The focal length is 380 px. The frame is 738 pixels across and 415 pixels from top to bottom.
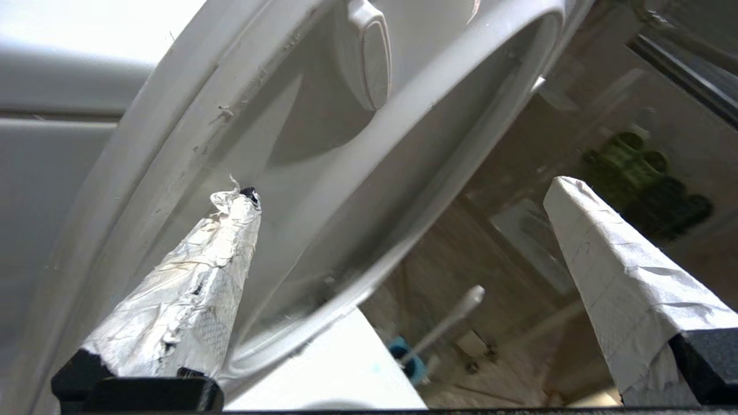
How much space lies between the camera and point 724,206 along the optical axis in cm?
135.9

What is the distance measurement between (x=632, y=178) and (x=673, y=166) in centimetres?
13.5

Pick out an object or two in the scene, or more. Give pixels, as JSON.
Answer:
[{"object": "seat ring", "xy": [369, 191]}]

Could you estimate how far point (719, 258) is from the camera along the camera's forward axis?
1.402 meters

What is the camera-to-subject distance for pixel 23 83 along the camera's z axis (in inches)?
5.37

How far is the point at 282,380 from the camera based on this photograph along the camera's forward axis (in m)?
0.439

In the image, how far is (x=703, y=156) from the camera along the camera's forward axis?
134.8cm

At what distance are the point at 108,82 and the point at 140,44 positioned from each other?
2.6 centimetres

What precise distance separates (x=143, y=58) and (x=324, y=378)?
0.411 meters

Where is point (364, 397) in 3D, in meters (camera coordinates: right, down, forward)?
(-0.005, 0.239, 0.484)

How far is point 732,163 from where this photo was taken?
131.5cm

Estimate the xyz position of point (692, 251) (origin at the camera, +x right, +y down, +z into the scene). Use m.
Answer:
(1.258, 0.147, 1.439)

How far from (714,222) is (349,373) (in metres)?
1.599

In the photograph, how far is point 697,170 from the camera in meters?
1.369

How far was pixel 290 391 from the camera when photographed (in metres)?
0.436
